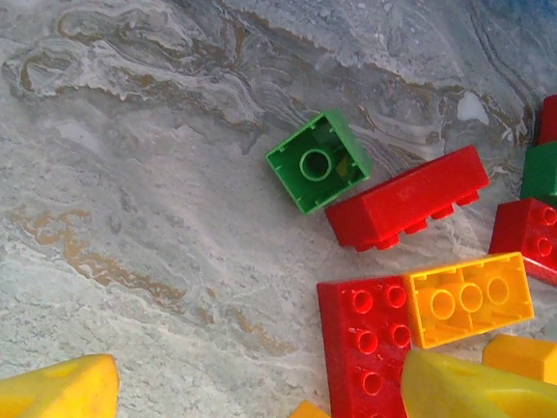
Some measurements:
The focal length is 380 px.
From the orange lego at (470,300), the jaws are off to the left as seen in the photo.
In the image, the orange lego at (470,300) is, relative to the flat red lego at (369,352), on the right.
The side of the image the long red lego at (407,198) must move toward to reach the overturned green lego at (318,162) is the left.
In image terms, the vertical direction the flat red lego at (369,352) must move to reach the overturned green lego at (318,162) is up.
